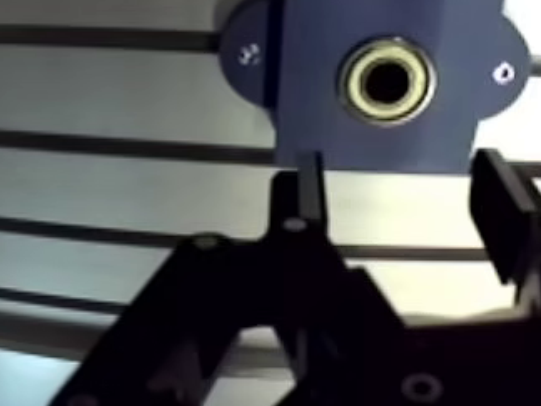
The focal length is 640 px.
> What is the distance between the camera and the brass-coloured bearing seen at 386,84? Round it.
about 23 centimeters
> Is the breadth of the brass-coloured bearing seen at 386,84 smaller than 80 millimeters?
yes
